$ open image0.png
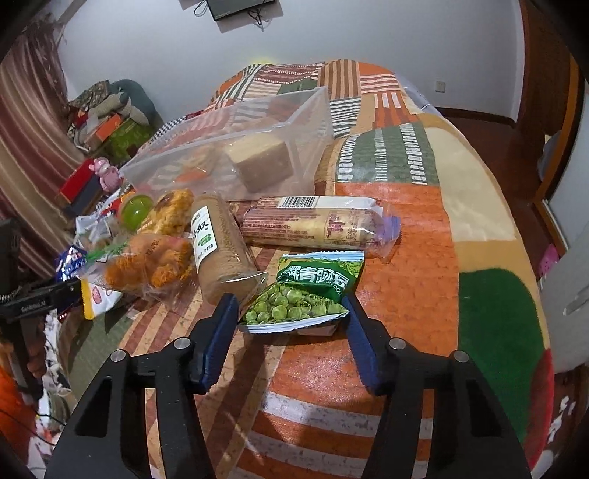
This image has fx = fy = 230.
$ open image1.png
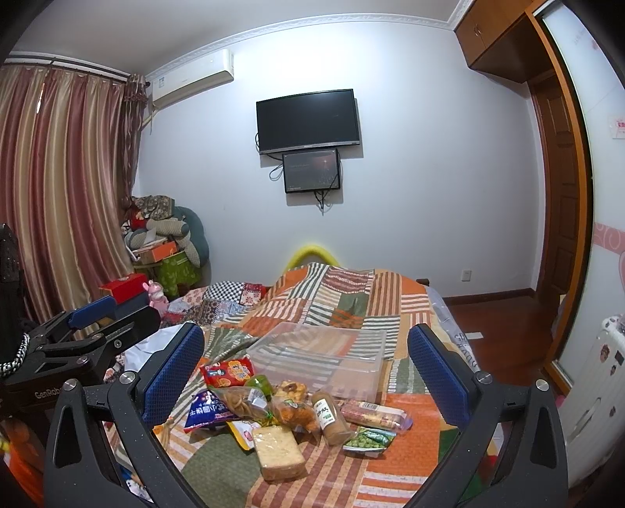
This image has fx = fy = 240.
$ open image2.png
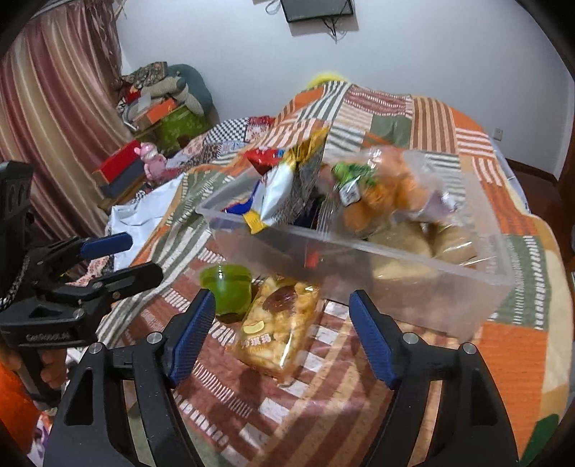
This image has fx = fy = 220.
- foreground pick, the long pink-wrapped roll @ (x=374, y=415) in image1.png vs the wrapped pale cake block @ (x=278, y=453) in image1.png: the wrapped pale cake block
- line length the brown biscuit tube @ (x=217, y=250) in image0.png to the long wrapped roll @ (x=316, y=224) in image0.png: 6.7 cm
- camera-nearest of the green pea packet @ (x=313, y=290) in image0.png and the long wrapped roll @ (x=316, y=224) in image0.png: the green pea packet
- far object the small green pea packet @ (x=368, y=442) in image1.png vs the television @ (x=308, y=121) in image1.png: the television
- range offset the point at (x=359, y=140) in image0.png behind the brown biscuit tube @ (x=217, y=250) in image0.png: 9.7 cm
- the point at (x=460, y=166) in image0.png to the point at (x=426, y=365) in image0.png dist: 21.1 cm
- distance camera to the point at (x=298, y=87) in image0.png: 51.7 cm
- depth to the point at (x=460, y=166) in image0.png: 17.5 cm
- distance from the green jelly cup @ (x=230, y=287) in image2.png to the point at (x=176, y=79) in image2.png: 172.8 cm
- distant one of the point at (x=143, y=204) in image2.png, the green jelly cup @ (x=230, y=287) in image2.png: the point at (x=143, y=204) in image2.png
